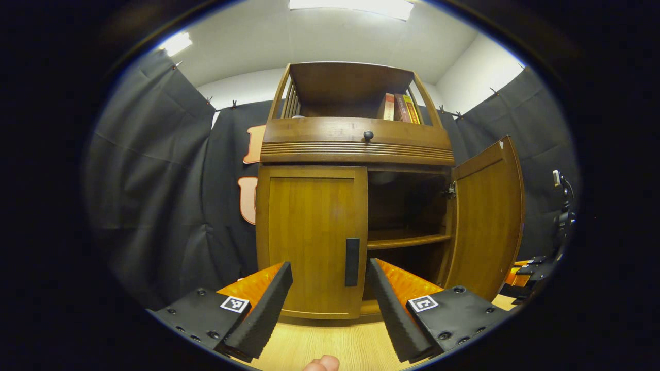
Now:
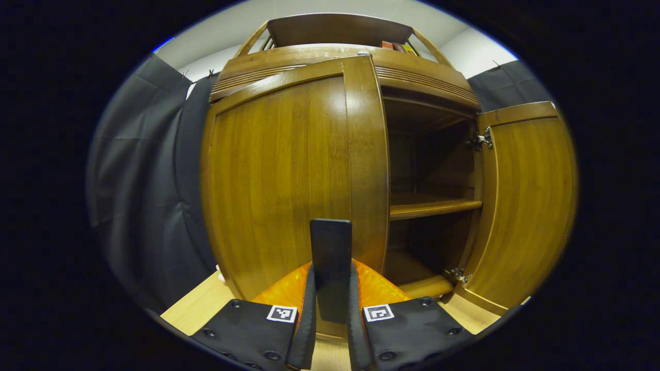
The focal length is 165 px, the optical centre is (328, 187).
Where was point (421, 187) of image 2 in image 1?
[411, 223]
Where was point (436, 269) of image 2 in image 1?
hidden
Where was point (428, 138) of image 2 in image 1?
[417, 185]
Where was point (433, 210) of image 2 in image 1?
[407, 243]
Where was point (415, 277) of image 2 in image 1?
hidden
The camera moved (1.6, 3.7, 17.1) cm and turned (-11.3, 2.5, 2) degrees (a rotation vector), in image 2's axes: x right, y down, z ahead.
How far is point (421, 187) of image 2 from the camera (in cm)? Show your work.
Same point in image 1: (411, 223)
Lens distortion: too large to triangulate
Depth ≈ 51.8 cm
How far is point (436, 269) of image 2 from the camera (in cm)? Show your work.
Same point in image 1: hidden, so can't triangulate
Depth ≈ 38.4 cm
